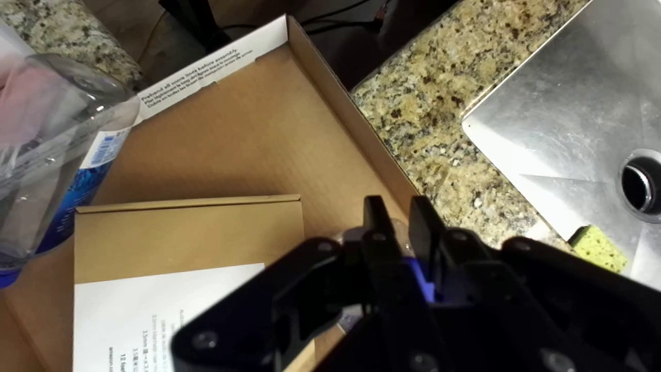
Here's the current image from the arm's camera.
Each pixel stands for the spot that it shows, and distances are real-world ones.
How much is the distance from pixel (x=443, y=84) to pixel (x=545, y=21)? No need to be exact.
14 cm
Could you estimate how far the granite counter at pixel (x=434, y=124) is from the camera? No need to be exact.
38 cm
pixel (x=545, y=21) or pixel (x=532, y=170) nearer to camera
pixel (x=545, y=21)
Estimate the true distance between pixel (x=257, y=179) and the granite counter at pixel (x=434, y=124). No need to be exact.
18 cm
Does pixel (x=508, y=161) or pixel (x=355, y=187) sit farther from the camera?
pixel (x=508, y=161)
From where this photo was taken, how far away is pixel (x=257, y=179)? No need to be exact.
34 cm
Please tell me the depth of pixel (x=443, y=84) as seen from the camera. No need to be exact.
39 cm
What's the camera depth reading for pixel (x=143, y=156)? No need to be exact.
33 cm
